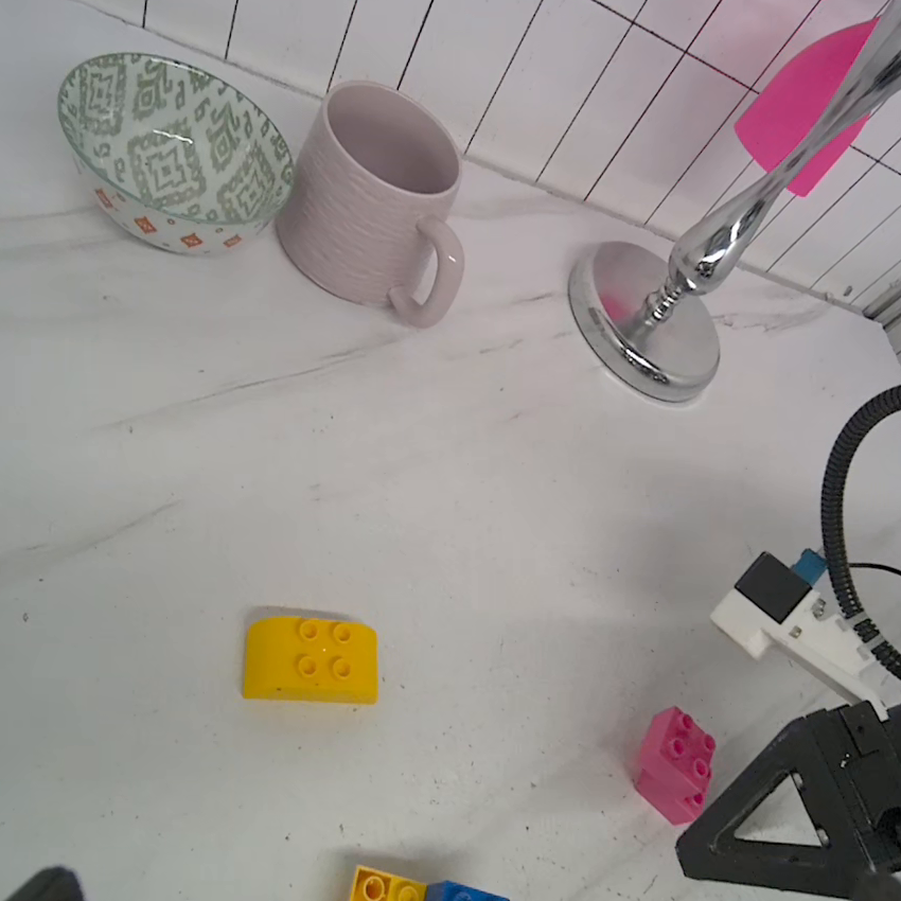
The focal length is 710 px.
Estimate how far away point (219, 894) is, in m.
0.283
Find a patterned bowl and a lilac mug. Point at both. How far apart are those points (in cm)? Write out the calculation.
Patterned bowl: at (179, 147), depth ~ 41.2 cm
Lilac mug: at (364, 227), depth ~ 41.6 cm
Difference in the image plane ~ 11.4 cm
Depth difference = 41.6 - 41.2 = 0.4 cm
Straight-line distance = sqrt(difference in the image plane**2 + depth difference**2) = sqrt(11.4**2 + 0.4**2) = 11.4 cm
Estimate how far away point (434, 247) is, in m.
0.421
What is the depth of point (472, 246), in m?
0.544
